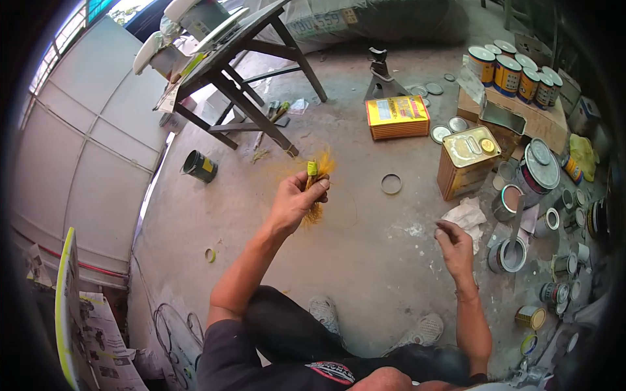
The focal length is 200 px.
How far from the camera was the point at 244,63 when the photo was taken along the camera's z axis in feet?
6.37

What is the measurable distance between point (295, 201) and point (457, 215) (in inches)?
20.47

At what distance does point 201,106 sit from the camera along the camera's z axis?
2291 mm

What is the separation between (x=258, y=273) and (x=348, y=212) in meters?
0.49

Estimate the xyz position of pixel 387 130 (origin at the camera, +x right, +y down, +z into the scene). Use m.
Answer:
(0.287, -0.255, 0.716)

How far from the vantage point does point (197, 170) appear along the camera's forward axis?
1.19 m

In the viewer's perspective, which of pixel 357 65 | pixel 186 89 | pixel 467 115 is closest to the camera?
pixel 186 89

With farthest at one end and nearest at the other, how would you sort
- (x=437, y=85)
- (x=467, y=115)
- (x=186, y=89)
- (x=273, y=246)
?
(x=437, y=85) > (x=467, y=115) > (x=186, y=89) > (x=273, y=246)

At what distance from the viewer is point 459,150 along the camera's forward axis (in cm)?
41.4

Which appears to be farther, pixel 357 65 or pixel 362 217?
pixel 357 65

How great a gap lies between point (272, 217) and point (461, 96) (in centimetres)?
78.9

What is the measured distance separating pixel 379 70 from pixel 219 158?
1.19 metres

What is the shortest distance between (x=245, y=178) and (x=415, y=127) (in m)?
0.92

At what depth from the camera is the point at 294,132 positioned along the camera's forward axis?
1045 millimetres

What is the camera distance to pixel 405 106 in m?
0.69

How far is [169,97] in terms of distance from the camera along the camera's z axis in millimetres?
550

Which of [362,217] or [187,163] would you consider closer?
[362,217]

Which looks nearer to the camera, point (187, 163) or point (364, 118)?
point (364, 118)

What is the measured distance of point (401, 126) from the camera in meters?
0.69

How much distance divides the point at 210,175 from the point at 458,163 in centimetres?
136.0

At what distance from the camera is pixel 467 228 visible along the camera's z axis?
0.51 metres

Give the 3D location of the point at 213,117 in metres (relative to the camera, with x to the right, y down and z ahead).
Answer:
(-0.749, -0.587, 1.299)

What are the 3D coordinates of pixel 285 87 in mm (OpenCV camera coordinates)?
(-202, -773, 1284)
